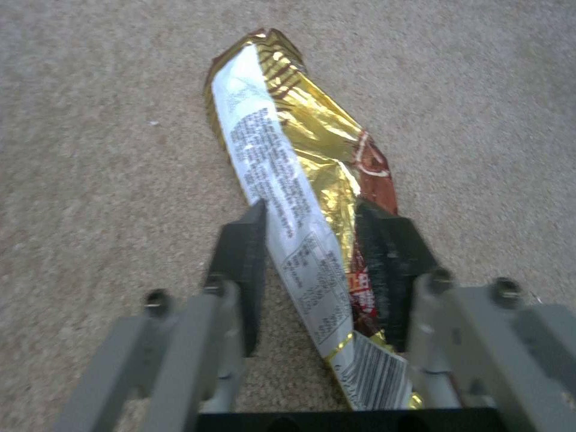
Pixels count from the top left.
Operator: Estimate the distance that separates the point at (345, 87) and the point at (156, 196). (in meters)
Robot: A straight line from the point at (345, 87) to the point at (156, 196) would be 0.137 m long.
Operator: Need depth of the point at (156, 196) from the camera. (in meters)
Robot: In camera coordinates, the point at (156, 196) has a depth of 0.154 m.
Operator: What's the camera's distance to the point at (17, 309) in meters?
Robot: In this image, the depth of the point at (17, 309) is roughly 0.127 m.
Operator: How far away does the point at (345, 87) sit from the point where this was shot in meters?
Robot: The camera is separated from the point at (345, 87) by 0.207 m.
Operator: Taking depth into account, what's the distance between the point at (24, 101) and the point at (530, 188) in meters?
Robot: The point at (24, 101) and the point at (530, 188) sit about 0.328 m from each other.
